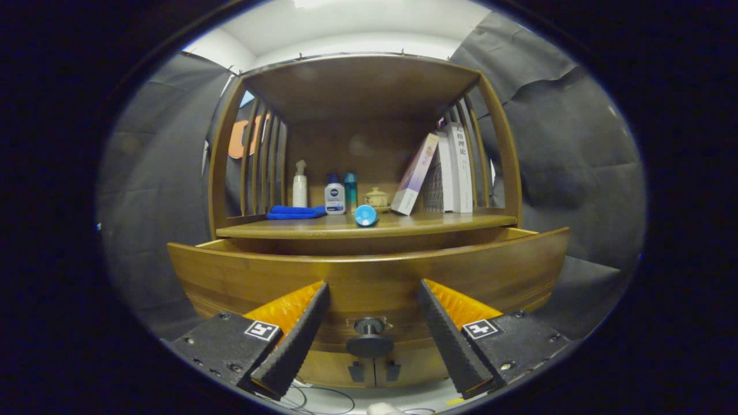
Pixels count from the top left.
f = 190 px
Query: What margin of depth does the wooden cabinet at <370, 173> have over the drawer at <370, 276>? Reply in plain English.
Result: The gap is 448 mm.
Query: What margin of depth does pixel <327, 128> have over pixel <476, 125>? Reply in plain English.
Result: The gap is 218 mm.
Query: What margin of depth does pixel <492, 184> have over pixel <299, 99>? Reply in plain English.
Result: The gap is 509 mm.
